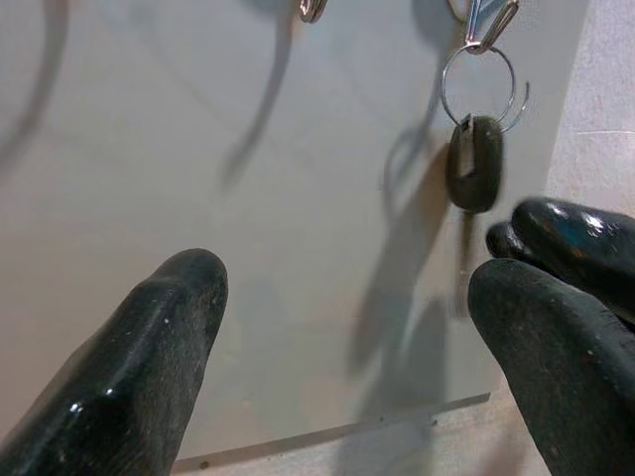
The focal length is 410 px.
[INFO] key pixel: <475, 165>
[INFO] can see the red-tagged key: N
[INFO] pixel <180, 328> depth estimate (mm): 71
